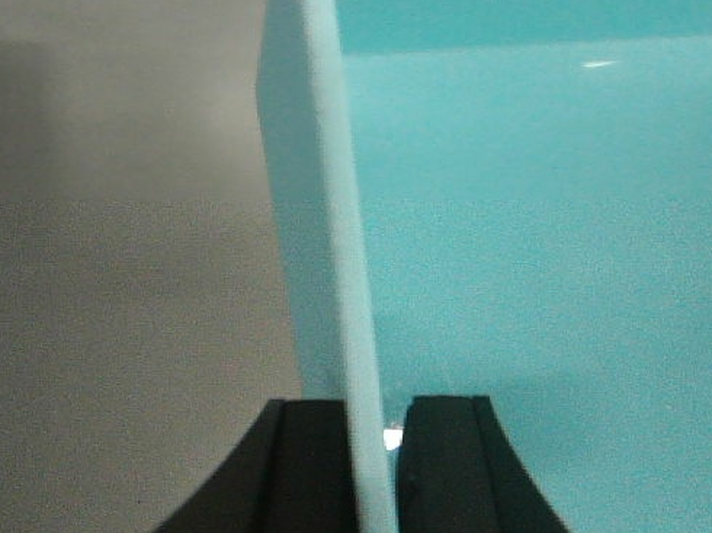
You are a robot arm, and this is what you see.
### Estimate how far point (699, 227) lies from point (279, 526) in the physical scene. Use centimeters. Number only.
18.1

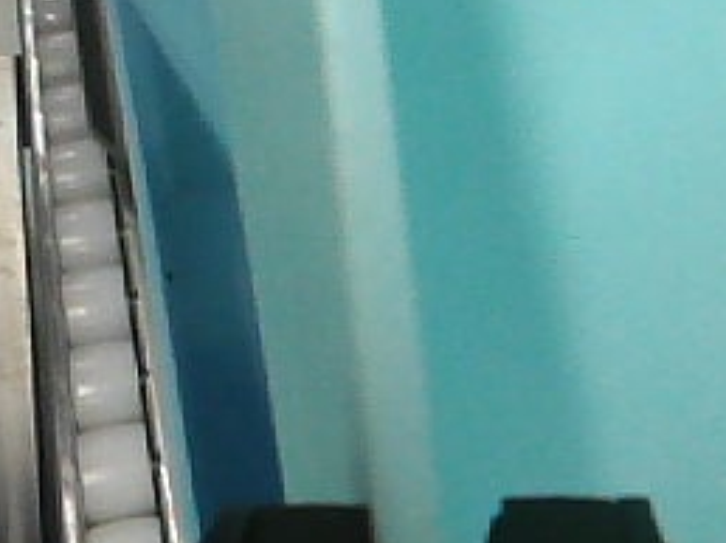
### Estimate how far point (524, 279) lies from point (234, 541) in the physical scene. Use centimeters. Number only.
11.3

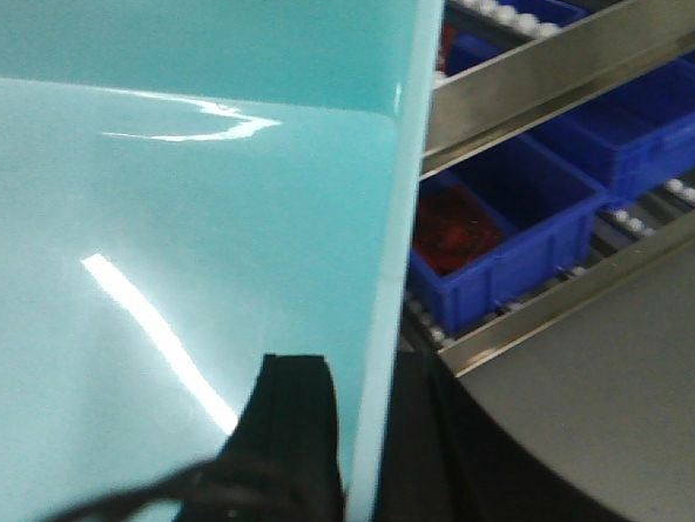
### Estimate how far point (215, 31) lies from point (108, 423) in the physical scene. Use centimeters. Number only.
13.8

